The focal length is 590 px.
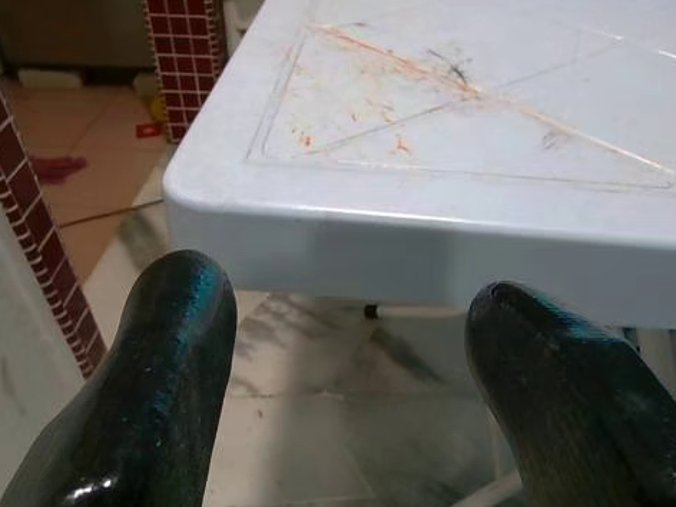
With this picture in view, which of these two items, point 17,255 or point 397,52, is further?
point 17,255

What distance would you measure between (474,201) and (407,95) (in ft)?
0.295

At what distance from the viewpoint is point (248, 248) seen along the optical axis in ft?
0.787

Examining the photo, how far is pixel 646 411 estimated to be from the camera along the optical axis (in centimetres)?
6.4

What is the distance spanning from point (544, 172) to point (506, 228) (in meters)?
0.042

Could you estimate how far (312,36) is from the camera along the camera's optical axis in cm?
35.4

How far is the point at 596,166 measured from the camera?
0.835 ft

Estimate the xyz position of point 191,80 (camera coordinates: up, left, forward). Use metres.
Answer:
(0.423, 0.360, 1.423)

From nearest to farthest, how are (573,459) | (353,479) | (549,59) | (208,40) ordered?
(573,459)
(549,59)
(353,479)
(208,40)

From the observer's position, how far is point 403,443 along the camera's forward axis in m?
0.938

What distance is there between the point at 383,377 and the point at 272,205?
2.779ft

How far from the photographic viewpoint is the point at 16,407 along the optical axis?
732mm

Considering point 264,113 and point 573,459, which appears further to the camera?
point 264,113

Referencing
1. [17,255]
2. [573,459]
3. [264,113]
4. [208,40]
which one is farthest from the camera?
[208,40]

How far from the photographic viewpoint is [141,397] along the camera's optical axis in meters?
0.063

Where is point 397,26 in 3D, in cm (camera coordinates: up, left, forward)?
(14.3, -3.7, 36.9)

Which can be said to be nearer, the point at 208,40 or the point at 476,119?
the point at 476,119

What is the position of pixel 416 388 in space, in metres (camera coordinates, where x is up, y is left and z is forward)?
(-0.238, -0.137, 1.016)

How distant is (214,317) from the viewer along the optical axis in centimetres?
8.7

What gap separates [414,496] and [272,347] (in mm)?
377

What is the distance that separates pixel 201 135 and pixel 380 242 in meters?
0.099

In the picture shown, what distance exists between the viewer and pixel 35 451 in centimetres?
6.0

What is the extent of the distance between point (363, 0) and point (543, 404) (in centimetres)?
38.1
